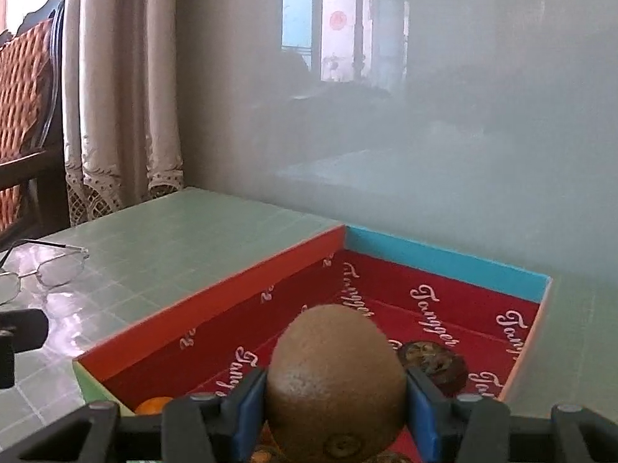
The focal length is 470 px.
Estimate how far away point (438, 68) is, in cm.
47.6
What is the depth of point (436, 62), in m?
0.476
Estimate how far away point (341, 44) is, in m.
0.534
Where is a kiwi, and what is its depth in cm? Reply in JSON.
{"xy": [334, 403], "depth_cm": 11.0}
